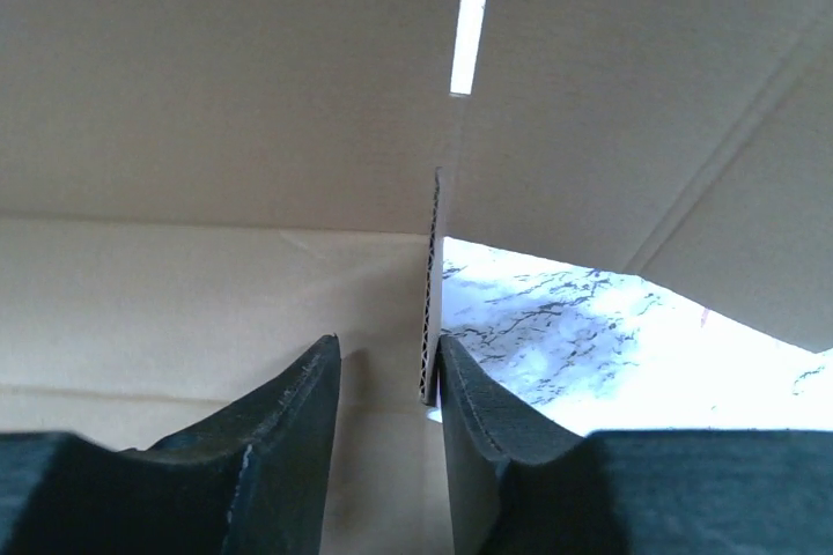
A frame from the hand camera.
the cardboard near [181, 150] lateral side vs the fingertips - left
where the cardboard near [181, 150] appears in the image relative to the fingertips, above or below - above
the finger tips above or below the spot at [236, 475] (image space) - above
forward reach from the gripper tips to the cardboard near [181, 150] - 0.04 m
